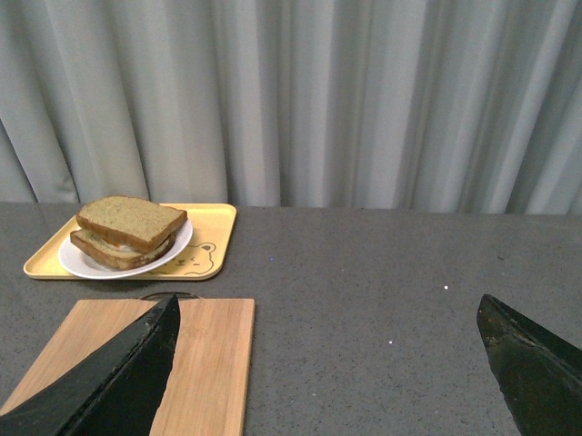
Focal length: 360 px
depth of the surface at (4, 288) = 54 cm
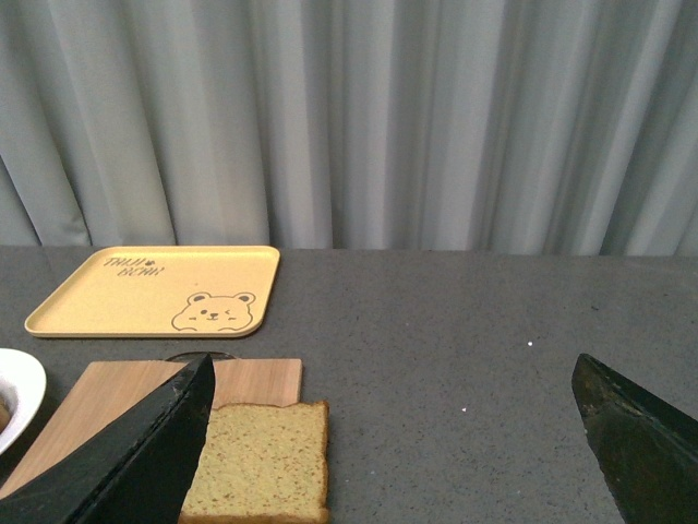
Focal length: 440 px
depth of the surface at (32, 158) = 67 cm
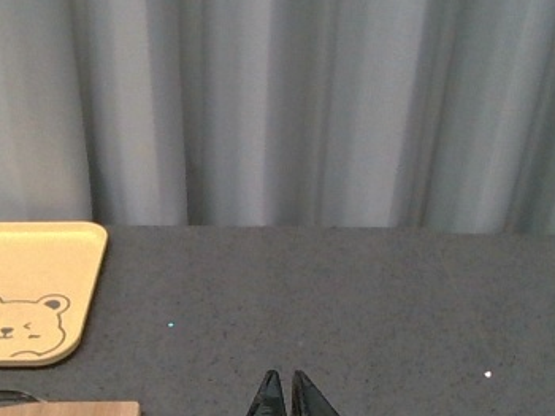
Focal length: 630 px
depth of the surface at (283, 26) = 64 cm
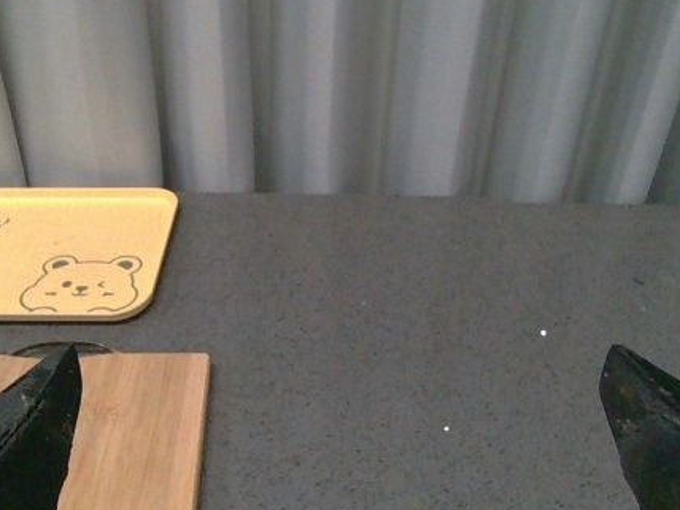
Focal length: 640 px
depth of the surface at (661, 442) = 9 cm
